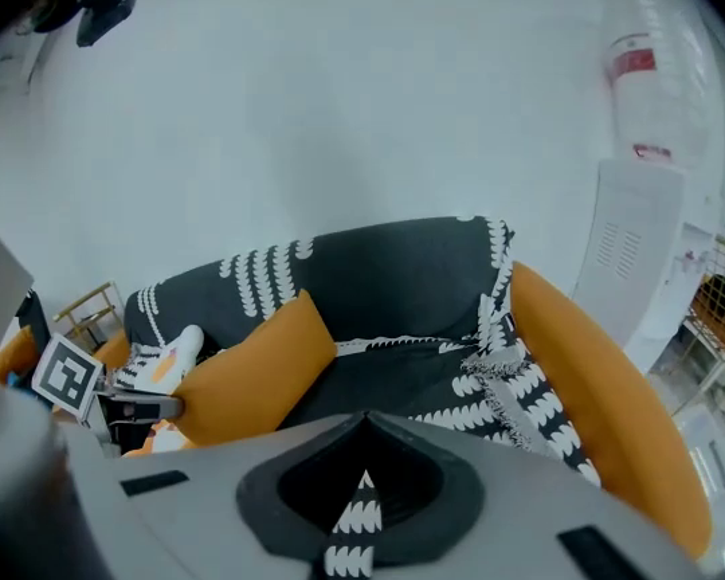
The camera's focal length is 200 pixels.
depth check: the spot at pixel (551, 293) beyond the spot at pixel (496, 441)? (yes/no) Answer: yes
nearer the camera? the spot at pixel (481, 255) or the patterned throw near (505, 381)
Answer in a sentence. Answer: The patterned throw near (505, 381) is closest.
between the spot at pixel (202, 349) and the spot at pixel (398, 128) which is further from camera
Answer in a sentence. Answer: The farther one is the spot at pixel (202, 349).
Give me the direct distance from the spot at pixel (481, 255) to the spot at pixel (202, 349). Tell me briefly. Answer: Straight line: 897 millimeters.
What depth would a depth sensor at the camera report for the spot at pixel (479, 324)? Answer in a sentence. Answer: The spot at pixel (479, 324) sits about 401 millimeters away.
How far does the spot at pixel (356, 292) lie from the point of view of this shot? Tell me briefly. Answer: Maybe 480 millimeters.
